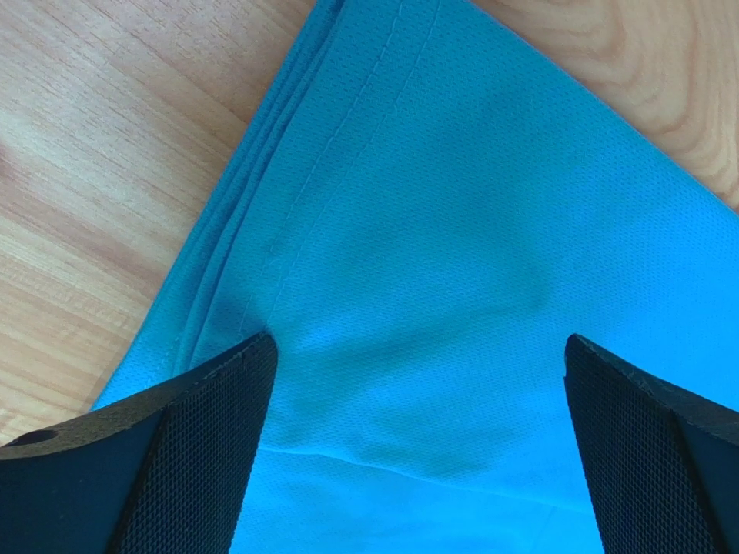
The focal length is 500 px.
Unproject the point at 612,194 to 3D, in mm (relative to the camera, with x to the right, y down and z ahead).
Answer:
(73, -25, 143)

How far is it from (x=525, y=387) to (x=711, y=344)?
79 millimetres

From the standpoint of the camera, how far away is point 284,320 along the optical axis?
147mm

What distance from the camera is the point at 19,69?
11.2 cm

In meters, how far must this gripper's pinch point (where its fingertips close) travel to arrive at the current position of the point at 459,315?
0.019

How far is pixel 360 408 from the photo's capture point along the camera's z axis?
167 mm

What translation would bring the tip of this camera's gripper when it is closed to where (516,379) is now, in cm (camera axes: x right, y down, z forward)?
(3.9, 1.7, 3.0)

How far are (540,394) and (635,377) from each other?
8.7cm

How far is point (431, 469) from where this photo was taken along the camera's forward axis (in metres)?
0.191

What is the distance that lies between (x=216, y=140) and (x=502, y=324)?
0.102m

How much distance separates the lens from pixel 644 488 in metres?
0.089

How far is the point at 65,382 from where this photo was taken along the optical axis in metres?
0.154

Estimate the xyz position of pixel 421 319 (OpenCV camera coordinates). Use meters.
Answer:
(0.016, 0.013, 0.154)

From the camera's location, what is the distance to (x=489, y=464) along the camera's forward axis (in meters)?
0.197

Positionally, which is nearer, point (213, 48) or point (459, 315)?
point (213, 48)

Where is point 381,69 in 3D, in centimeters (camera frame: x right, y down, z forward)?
(0.3, -4.9, 11.8)

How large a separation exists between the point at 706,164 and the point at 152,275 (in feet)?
0.543

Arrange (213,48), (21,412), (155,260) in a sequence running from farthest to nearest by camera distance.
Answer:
(21,412) → (155,260) → (213,48)

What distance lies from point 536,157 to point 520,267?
3.5 centimetres

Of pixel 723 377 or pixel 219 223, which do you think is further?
pixel 723 377

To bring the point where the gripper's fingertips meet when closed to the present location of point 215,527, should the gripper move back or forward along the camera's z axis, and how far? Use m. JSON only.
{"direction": "back", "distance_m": 0.039}

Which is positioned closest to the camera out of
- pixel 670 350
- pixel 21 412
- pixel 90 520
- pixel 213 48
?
pixel 90 520

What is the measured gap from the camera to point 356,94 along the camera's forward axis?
0.393ft

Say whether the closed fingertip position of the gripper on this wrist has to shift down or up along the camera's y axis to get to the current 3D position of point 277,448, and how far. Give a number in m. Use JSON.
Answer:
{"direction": "down", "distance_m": 0.038}

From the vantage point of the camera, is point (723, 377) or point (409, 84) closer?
point (409, 84)

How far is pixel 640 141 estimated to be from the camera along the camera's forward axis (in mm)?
135
